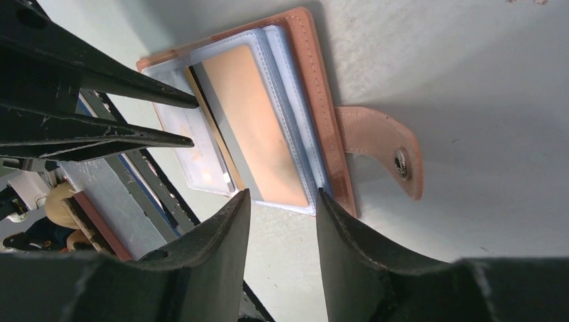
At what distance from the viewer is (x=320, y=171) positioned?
0.138m

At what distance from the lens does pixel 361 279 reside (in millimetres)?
65

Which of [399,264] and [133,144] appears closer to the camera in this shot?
[399,264]

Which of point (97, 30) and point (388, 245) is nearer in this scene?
point (388, 245)

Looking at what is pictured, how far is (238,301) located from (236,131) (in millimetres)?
85

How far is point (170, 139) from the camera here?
165mm

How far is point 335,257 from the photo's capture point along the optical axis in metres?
0.097

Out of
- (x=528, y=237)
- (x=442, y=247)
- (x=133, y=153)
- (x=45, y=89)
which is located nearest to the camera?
(x=528, y=237)

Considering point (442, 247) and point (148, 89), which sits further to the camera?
point (148, 89)

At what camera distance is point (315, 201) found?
0.149m

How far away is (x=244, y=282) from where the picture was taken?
303 millimetres

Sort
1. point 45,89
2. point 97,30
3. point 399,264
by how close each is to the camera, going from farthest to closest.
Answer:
point 97,30
point 45,89
point 399,264

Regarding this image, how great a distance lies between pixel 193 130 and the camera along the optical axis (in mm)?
194

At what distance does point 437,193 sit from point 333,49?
0.228 feet

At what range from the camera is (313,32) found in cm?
11.0

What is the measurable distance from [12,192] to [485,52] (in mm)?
1180

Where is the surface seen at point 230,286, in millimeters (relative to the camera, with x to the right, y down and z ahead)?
(-17, 41, 96)

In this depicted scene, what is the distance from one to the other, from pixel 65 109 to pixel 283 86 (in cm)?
13.0

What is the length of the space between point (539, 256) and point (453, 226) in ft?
0.091

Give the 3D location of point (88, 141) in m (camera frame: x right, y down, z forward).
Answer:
(-0.094, -0.009, 0.142)

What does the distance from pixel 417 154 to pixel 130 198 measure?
404mm

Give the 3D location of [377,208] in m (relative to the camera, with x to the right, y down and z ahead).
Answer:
(0.044, 0.022, 0.139)

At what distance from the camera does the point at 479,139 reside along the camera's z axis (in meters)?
0.097
